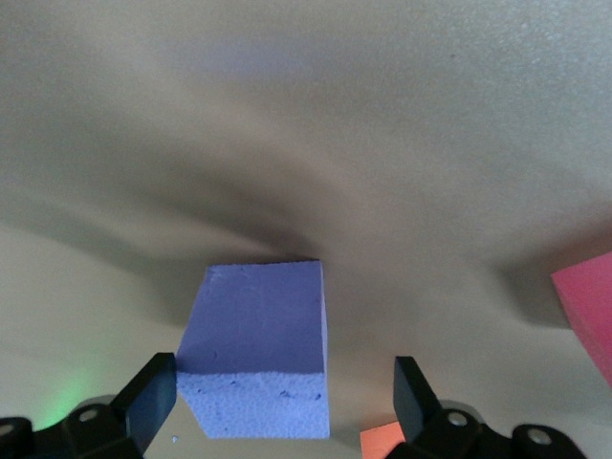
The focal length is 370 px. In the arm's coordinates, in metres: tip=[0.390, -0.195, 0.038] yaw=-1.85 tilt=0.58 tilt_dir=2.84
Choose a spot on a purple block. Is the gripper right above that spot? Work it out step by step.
Purple block: at (251, 356)
Going straight down, the gripper lands at: (285, 373)
Gap right in the image ≈ -0.012 m
Gap up in the image ≈ 0.020 m
Image right, in the arm's axes = (cos(yaw), sin(yaw)) = (cos(-1.85), sin(-1.85)) = (-0.276, -0.961)
Image up, in the arm's axes = (-sin(yaw), cos(yaw)) = (0.961, -0.276)
Move = gap right × image right + gap up × image up = -0.012 × (-0.276, -0.961) + 0.020 × (0.961, -0.276) = (0.023, 0.006) m
Target = tip + move = (0.390, -0.195) + (0.023, 0.006) = (0.413, -0.189) m
Length of the move = √(0.023² + 0.006²) = 0.024 m
Lined up (within 0.02 m)? 0.024 ≥ 0.02, so no
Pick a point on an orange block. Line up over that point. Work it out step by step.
Orange block: at (379, 440)
Going straight down, the gripper lands at: (285, 373)
Gap right in the image ≈ 0.066 m
Gap up in the image ≈ -0.172 m
Image right, in the arm's axes = (cos(yaw), sin(yaw)) = (cos(-1.85), sin(-1.85)) = (-0.276, -0.961)
Image up, in the arm's axes = (-sin(yaw), cos(yaw)) = (0.961, -0.276)
Move = gap right × image right + gap up × image up = 0.066 × (-0.276, -0.961) + (-0.172) × (0.961, -0.276) = (-0.184, -0.016) m
Target = tip + move = (0.390, -0.195) + (-0.184, -0.016) = (0.206, -0.211) m
Length of the move = √((-0.184)² + (-0.016)²) = 0.185 m
Lined up before moving (within 0.02 m)? 0.185 ≥ 0.02, so no
